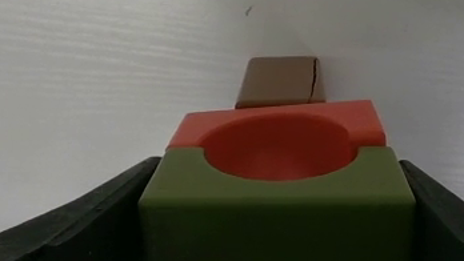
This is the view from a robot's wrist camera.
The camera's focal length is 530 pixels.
**With the green block located at 319,244 as the reference, is the brown block located at 275,80 down or up on screen?
a) down
b) up**
b

**Look at the green block located at 319,244. Is the brown block located at 275,80 farther from the camera than that, or closer?
a) closer
b) farther**
b

**Lateral avoidance of the green block located at 319,244: which direction should the gripper move?
a) right
b) left**
b

